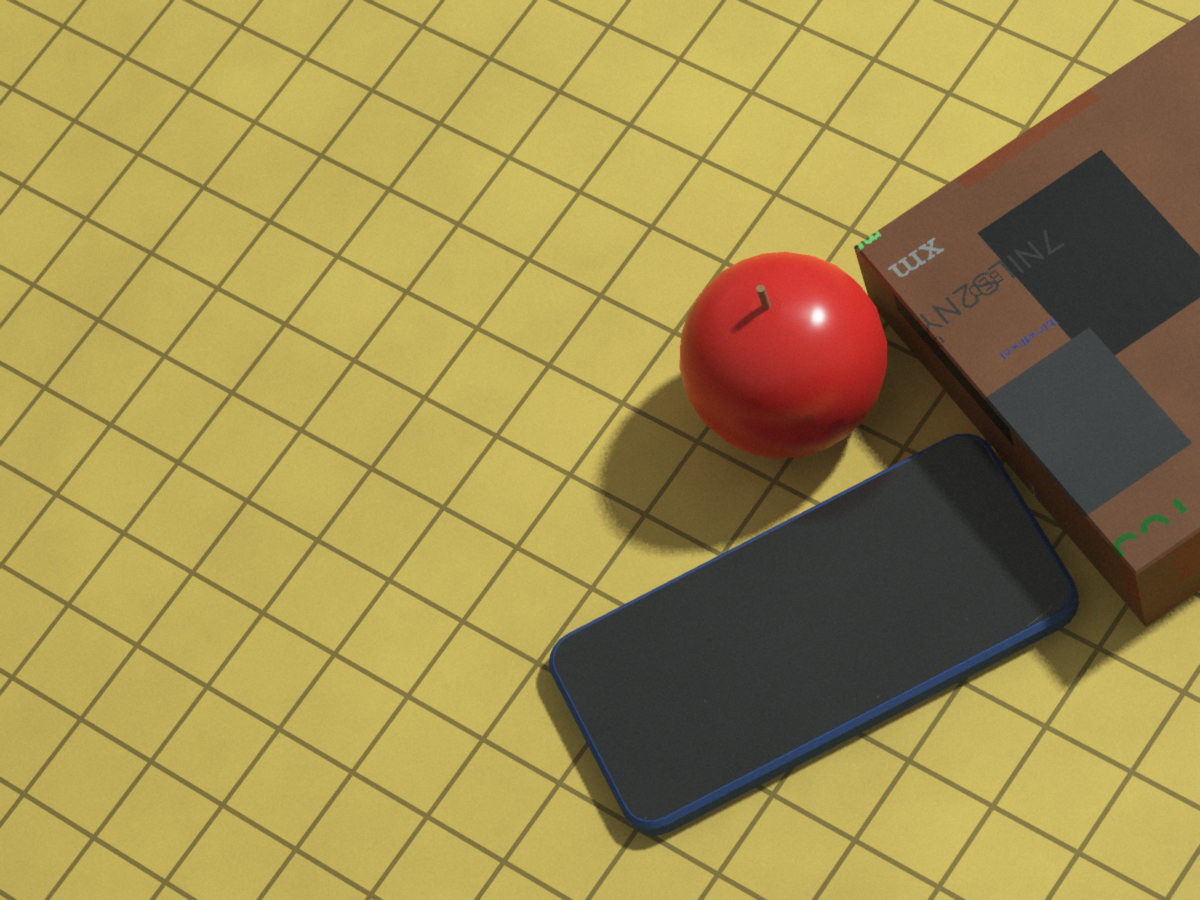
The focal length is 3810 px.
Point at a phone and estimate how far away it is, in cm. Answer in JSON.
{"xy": [811, 633], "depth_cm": 111.4}
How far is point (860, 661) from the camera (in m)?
1.106
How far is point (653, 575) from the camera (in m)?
1.144
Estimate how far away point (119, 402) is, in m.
1.216
